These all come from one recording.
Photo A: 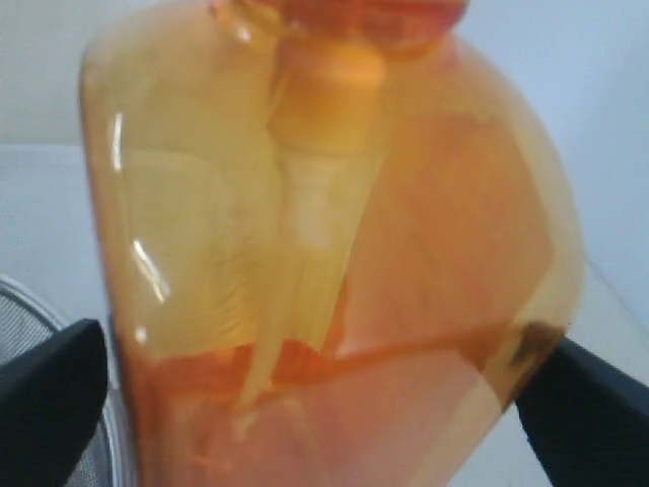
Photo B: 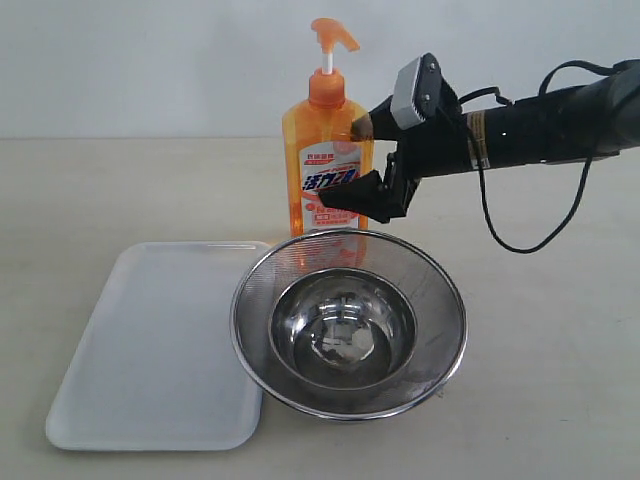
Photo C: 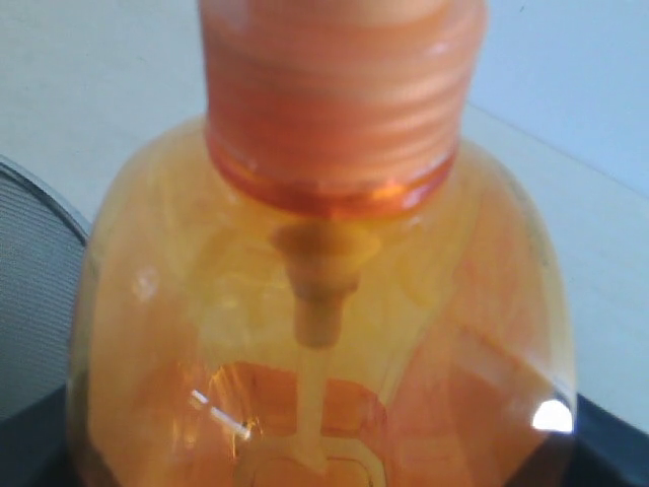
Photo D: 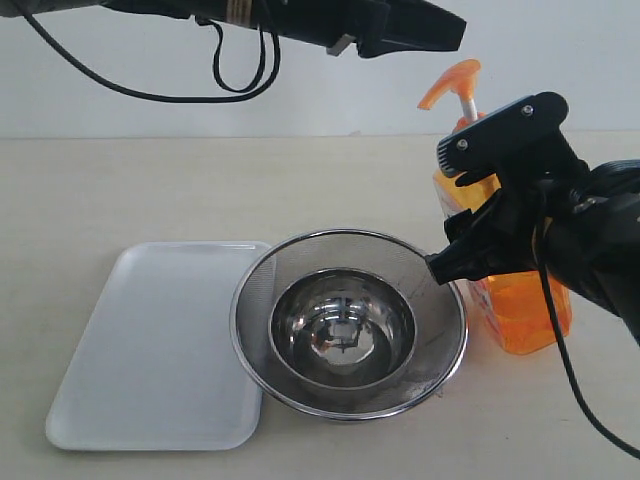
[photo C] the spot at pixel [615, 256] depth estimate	0.475 meters
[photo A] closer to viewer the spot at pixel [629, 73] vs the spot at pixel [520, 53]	the spot at pixel [629, 73]
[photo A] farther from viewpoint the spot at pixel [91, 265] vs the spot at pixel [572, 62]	the spot at pixel [572, 62]
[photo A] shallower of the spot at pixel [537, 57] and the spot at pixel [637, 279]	the spot at pixel [637, 279]
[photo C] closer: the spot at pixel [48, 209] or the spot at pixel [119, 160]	the spot at pixel [48, 209]
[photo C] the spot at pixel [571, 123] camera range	0.501 meters
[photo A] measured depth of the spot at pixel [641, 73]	0.344 meters
